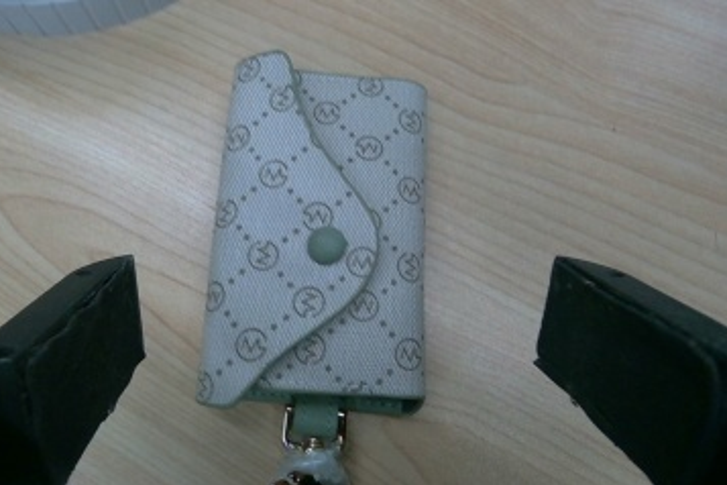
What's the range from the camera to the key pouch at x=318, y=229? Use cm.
~12.3 cm
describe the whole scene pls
A pale patterned pouch with green trim and a green snap lies on a light wood-grain surface, with a metal clasp at its lower end. Two dark gripper fingers come in from the left and right edges, with the pouch between them in view. Part of a pale, ridged round object shows at the top left corner.
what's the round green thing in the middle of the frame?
a snap button on the pouch flap
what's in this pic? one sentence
A wrist camera view of a small light-colored snap pouch with a circular logo pattern, lying on a wood-grain tabletop between two black gripper fingers.
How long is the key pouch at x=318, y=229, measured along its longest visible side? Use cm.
~9.6 cm
